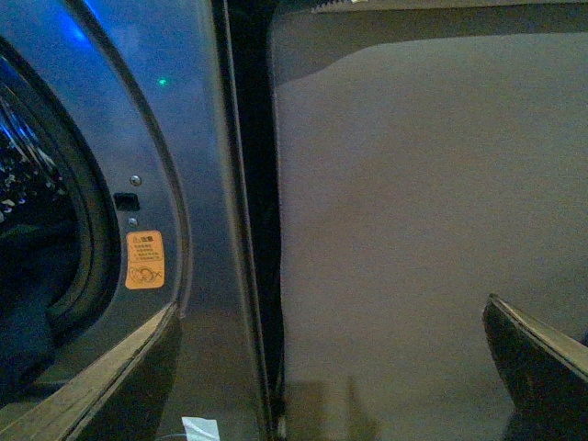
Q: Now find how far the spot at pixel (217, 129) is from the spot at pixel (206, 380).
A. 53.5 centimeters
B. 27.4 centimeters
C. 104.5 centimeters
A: B
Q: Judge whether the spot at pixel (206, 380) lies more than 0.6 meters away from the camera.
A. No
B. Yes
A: A
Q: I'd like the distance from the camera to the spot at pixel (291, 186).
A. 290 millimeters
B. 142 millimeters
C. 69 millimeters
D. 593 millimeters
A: A
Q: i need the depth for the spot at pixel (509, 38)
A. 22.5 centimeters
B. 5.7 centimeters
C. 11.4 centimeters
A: A
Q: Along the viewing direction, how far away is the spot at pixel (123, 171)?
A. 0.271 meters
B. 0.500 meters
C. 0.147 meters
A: A
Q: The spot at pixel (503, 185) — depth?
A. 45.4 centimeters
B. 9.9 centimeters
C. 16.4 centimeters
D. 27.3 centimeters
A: D
